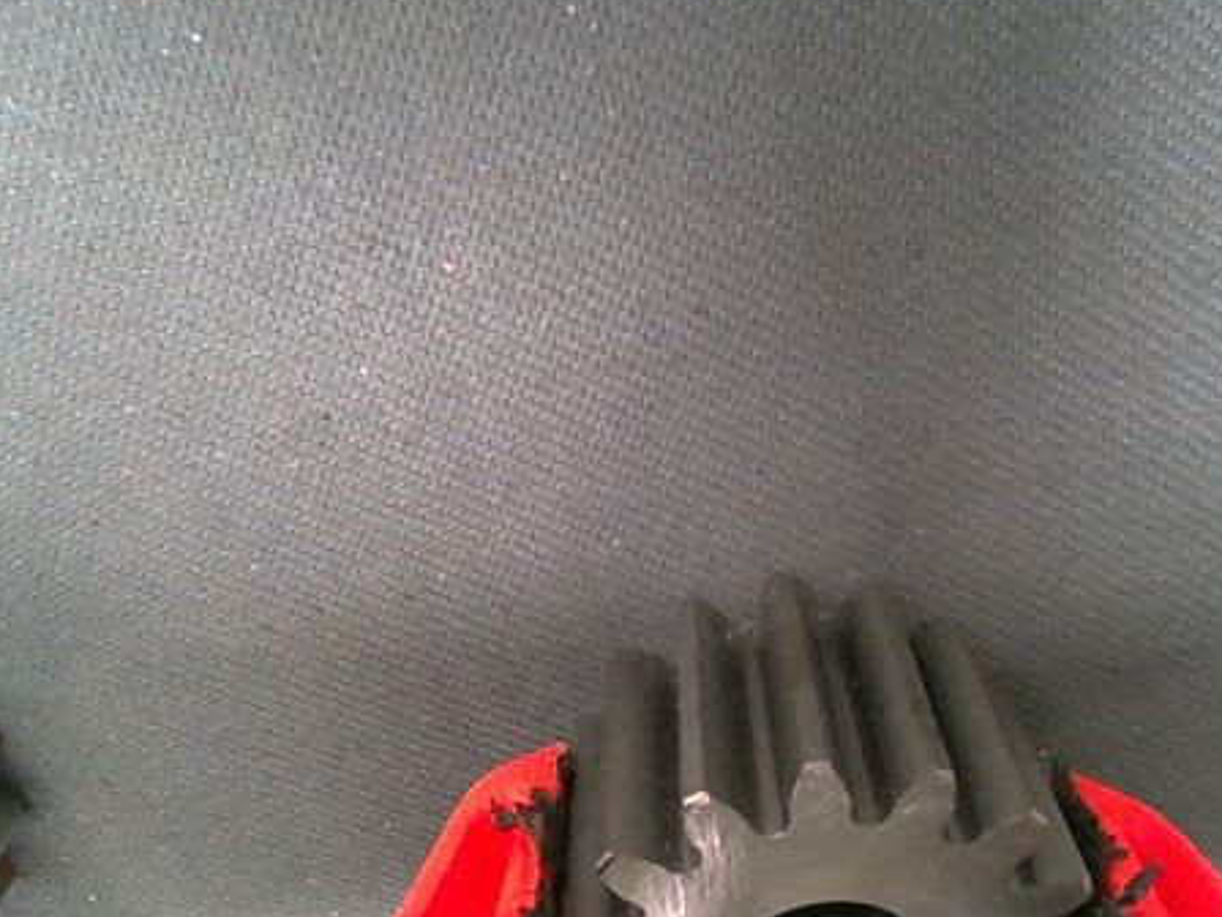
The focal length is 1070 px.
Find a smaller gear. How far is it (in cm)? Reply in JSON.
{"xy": [811, 899], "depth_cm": 7.6}
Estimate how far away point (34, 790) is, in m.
0.103
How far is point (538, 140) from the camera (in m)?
0.075
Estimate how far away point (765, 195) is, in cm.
7.7
